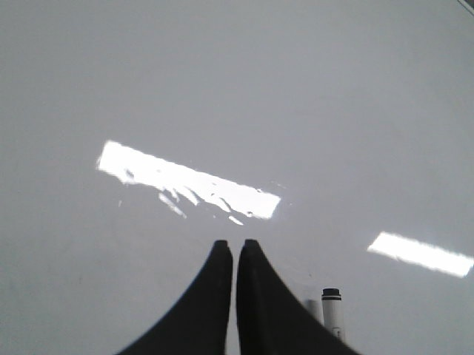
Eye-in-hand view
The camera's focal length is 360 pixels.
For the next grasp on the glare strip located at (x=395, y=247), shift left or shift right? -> Right
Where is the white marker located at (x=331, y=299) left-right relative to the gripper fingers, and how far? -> Right 75 millimetres
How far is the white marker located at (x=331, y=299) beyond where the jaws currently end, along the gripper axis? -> Approximately 130 millimetres
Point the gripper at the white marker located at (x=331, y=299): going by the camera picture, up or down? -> Down
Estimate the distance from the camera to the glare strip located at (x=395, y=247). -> Approximately 368 millimetres
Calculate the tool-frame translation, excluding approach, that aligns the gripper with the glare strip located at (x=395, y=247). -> Right 162 millimetres; down 136 millimetres
